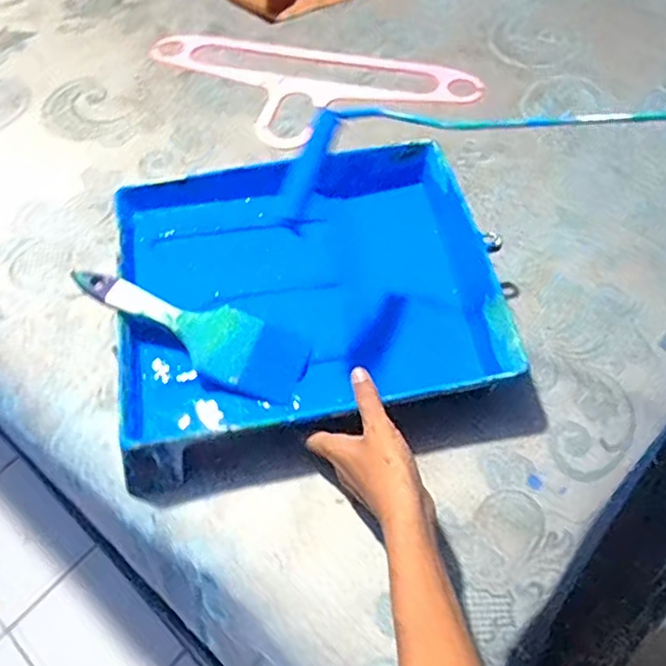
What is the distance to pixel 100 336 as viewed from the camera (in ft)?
2.062

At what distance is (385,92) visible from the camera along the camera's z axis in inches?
31.65

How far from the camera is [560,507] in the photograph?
54.1 cm

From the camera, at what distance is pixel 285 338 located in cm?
58.4

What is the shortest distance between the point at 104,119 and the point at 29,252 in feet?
0.697

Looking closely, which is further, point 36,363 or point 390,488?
point 36,363

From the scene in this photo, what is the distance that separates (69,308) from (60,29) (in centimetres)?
45.7

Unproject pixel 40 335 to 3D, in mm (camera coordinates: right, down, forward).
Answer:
(-289, 2, 635)

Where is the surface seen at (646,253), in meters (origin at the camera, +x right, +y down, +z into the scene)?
(0.323, -0.082, 0.662)

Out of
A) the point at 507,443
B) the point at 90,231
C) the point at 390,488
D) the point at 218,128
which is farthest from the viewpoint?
the point at 218,128

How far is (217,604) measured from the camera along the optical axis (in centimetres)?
53.6

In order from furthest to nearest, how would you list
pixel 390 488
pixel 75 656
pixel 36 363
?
pixel 75 656
pixel 36 363
pixel 390 488

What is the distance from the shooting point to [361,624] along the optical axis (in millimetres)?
488

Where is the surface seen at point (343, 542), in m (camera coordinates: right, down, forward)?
(0.009, 0.168, 0.515)

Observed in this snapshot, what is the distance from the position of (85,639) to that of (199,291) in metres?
1.029

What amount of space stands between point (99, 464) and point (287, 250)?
0.869 ft

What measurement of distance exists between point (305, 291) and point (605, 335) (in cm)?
29.1

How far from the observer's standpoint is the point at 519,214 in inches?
27.29

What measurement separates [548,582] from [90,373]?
44.5 cm

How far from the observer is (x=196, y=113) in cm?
80.0

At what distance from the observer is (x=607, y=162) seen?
71.1cm

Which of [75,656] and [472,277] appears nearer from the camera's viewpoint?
[472,277]

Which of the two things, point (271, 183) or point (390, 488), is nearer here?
point (390, 488)
